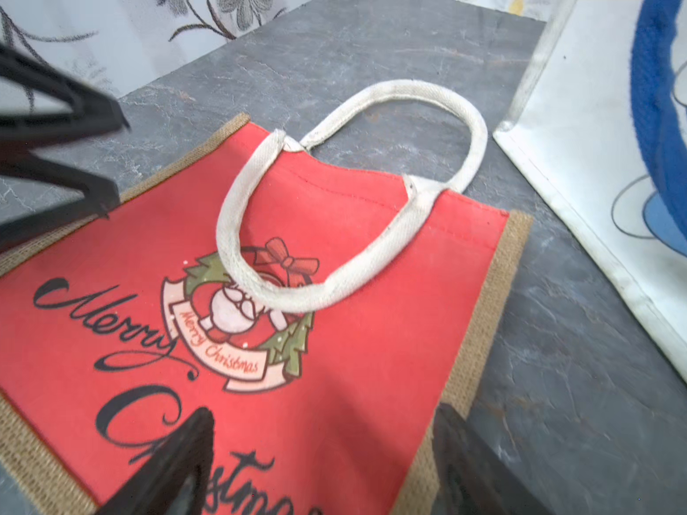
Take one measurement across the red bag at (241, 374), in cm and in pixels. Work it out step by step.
True size ≈ 32.7 cm
Edge pixels: (34, 500), (509, 213)
Size in the image = sqrt((509 - 34)^2 + (500 - 213)^2) = 555 px
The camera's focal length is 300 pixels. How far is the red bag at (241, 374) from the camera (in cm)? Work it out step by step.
Distance from the camera = focal length * true size / size in the image = 300 * 32.7 / 555 = 17.7 cm
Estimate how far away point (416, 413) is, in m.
0.158
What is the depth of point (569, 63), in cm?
20.8
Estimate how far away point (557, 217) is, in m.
0.221
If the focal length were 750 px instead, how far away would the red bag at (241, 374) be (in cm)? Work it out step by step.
Distance from the camera = focal length * true size / size in the image = 750 * 32.7 / 555 = 44.2 cm
